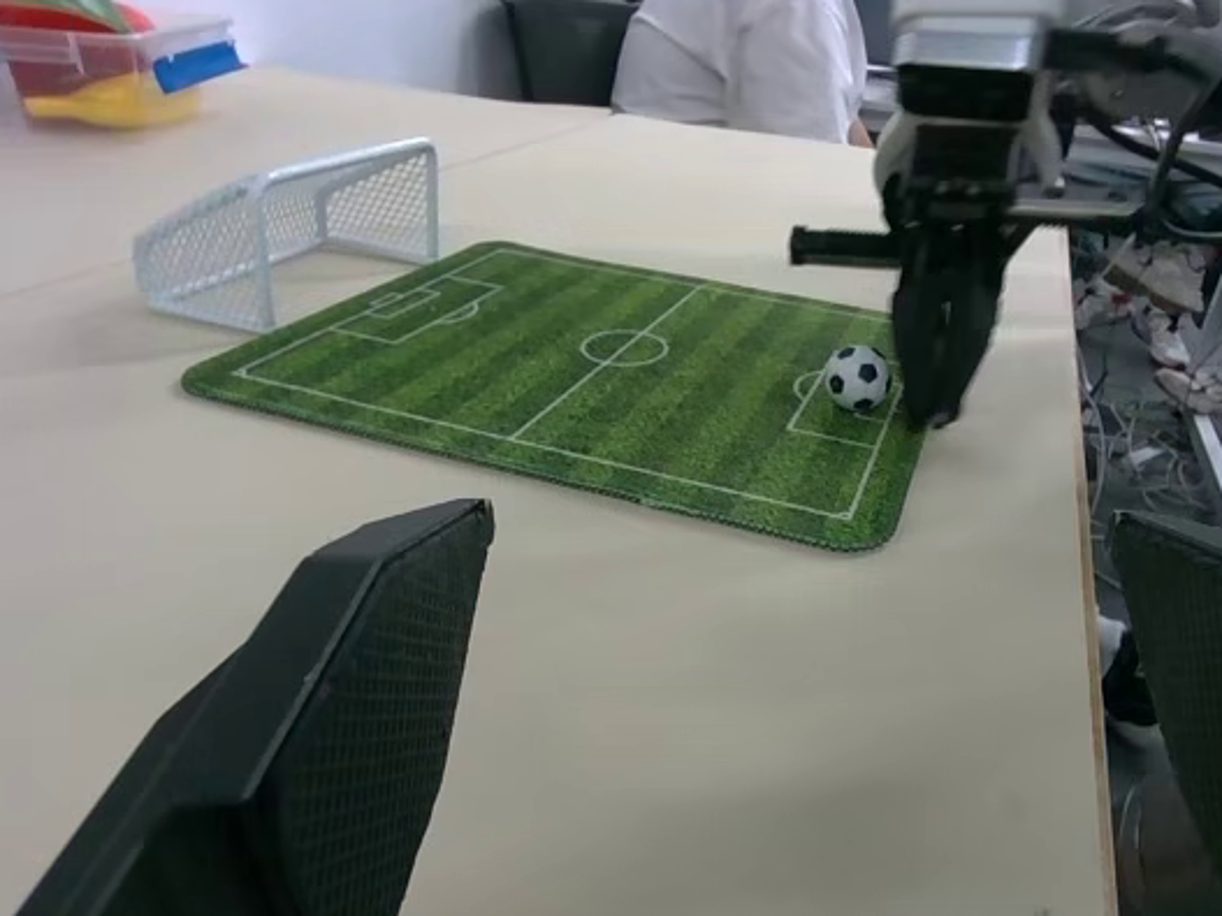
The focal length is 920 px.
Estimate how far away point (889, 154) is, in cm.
31.2
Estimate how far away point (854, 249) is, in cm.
35.0
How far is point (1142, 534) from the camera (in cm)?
9.7
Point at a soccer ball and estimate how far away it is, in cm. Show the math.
Position in the image: (859, 374)
Endpoints: (828, 363), (886, 392)
Apparent size = √((886 − 828)² + (392 − 363)²) = 65 px
True size ≈ 2.2 cm
Depth = focal length × true size / apparent size = 920 × 2.2 / 65 = 31.1 cm
